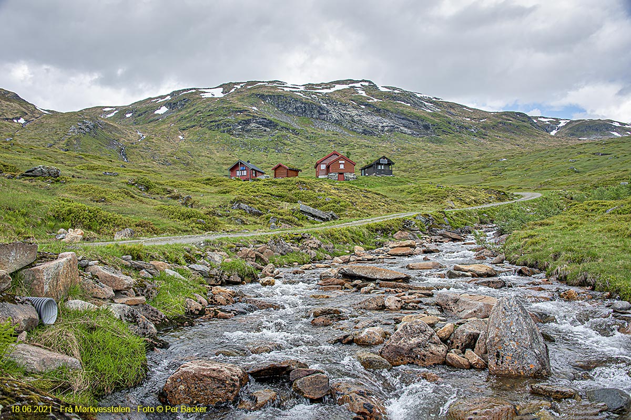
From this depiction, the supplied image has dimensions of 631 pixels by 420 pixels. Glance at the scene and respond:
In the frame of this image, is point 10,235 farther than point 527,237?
No

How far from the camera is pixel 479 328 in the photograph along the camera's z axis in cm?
1131

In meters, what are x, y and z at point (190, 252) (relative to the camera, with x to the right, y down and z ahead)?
(-7.80, 2.68, 21.16)

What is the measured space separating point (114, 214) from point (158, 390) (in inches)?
1027

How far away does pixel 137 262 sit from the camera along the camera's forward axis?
1606 centimetres

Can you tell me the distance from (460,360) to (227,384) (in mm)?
6579

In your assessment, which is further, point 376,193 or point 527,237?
point 376,193

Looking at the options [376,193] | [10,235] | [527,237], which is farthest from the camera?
[376,193]

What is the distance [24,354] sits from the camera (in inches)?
274

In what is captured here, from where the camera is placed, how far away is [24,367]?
6.70 m

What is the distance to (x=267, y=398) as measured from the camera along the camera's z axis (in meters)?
8.26

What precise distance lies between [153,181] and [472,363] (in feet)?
183

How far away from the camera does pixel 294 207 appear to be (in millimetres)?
48719

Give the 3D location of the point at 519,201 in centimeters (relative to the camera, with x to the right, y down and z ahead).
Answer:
(3971, -169, 6588)

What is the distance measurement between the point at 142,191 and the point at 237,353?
1754 inches

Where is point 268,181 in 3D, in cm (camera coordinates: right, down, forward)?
(-1032, -636, 7519)

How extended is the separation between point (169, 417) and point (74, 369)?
2345 millimetres

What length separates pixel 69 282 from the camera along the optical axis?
10438 millimetres

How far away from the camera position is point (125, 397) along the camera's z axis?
26.2ft

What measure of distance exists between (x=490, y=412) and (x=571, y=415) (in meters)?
1.83

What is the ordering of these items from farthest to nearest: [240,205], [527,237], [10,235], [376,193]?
[376,193]
[240,205]
[527,237]
[10,235]

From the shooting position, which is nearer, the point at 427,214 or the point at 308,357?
the point at 308,357

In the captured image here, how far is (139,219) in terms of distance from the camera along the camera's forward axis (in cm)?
3156
